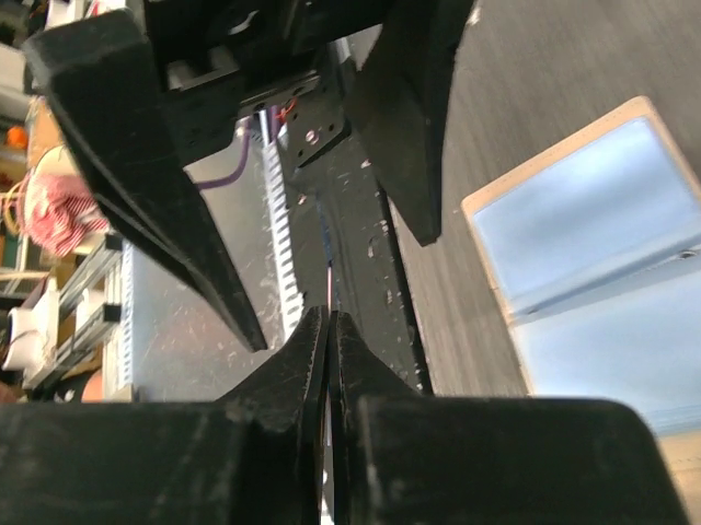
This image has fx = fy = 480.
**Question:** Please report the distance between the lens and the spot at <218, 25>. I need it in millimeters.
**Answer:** 143 mm.

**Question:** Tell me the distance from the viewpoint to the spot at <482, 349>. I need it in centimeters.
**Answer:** 27.0 cm.

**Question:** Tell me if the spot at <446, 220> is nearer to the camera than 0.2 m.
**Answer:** No.

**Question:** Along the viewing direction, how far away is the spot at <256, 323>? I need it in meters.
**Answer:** 0.171 m.

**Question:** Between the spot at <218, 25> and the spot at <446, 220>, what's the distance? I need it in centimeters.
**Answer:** 19.3 cm.

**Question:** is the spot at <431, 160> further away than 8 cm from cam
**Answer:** Yes.

